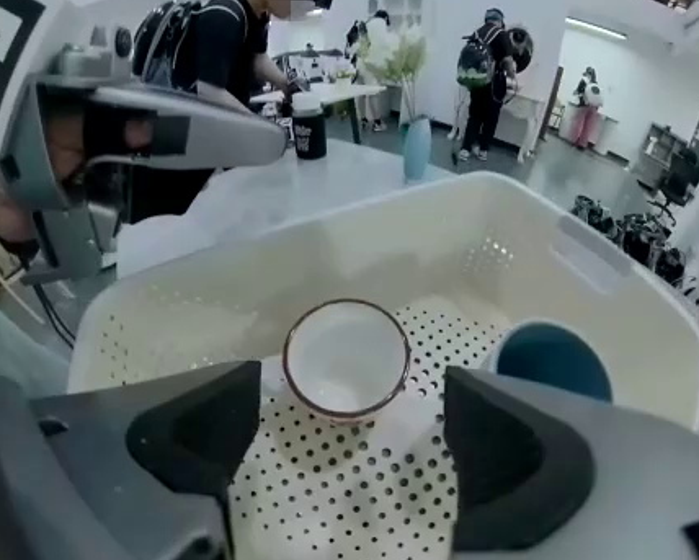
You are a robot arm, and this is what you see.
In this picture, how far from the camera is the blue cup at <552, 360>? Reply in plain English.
It's 13.0 centimeters away.
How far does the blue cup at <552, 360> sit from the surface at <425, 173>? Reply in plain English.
roughly 47.0 centimeters
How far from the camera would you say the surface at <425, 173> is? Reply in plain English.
It's about 49.9 centimeters away.
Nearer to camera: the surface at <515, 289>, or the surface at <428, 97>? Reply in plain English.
The surface at <515, 289>, I think.
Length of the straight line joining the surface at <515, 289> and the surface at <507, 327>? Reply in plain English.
4.7 centimeters or so.
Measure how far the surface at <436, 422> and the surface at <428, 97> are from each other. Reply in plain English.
approx 380.7 centimeters
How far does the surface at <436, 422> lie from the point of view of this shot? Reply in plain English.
Maybe 20.0 centimeters.
